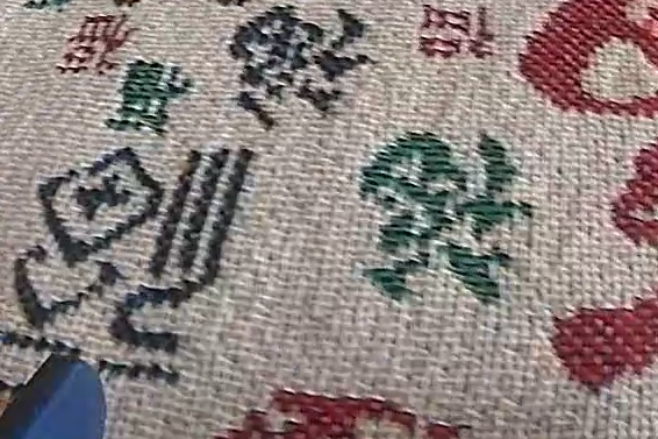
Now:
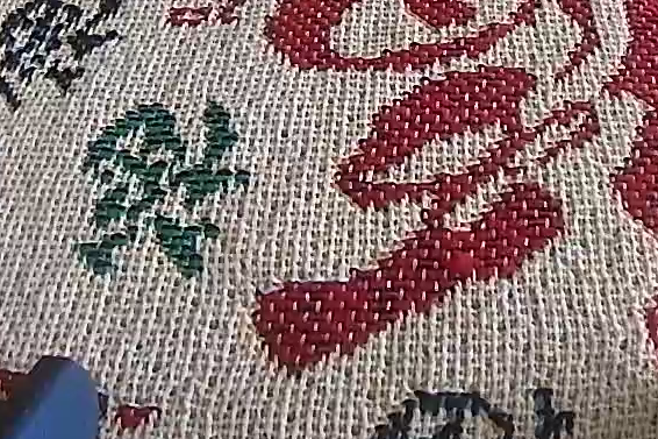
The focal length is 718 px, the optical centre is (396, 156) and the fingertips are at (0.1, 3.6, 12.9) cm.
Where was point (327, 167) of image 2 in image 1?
[601, 203]
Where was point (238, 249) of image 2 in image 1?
[532, 278]
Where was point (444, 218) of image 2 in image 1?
out of view
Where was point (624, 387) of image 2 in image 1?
out of view
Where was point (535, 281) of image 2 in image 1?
out of view
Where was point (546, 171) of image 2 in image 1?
out of view
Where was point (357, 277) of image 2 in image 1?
[640, 305]
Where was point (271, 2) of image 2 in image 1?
[520, 41]
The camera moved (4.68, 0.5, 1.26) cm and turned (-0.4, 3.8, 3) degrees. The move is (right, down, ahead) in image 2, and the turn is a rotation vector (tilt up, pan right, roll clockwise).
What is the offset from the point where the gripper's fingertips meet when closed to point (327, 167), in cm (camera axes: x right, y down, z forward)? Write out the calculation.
Same point in image 1: (601, 203)
Lens distortion: small
Corrected for the turn = (601, 203) rotated by (0.4, -3.8, -3) degrees = (552, 188)
Shift in x = 552 − 327 = 225 px
Pixels from centre = 552 − 396 = 156 px
Depth = (focal length × move right − pixels from centre × move ahead) ÷ shift = (718 × 4.68 − 156 × 1.26) ÷ 225 = (3360.24 − 196.56) ÷ 225 = 3163.68 ÷ 225 = 14.1 cm
Right of the camera = (x − centre x) × depth ÷ focal length = (327 − 396) × 14.1 ÷ 718 = -1.4 cm
Down from the camera = (y − centre y) × depth ÷ focal length = (167 − 156) × 14.1 ÷ 718 = 0.2 cm
From the fingertips = (right, down, depth) − fingertips = (-1.4, 0.2, 14.1) − (0.1, 3.6, 12.9) = (-1.5, -3.4, 1.2) cm
Between the fingers? no
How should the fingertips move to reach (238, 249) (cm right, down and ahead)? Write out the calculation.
Same point in image 1: (532, 278)
Lens distortion: small
Corrected for the turn = (532, 278) rotated by (0.4, -3.8, -3) degrees = (489, 266)
Shift in x = 489 − 238 = 251 px
Pixels from centre = 489 − 396 = 93 px
Depth = (focal length × move right − pixels from centre × move ahead) ÷ shift = (718 × 4.68 − 93 × 1.26) ÷ 251 = (3360.24 − 117.18) ÷ 251 = 3243.06 ÷ 251 = 12.9 cm
Right of the camera = (x − centre x) × depth ÷ focal length = (238 − 396) × 12.9 ÷ 718 = -2.8 cm
Down from the camera = (y − centre y) × depth ÷ focal length = (249 − 156) × 12.9 ÷ 718 = 1.7 cm
From the fingertips = (right, down, depth) − fingertips = (-2.8, 1.7, 12.9) − (0.1, 3.6, 12.9) = (-2.9, -1.9, 0.0) cm
Between the fingers? no
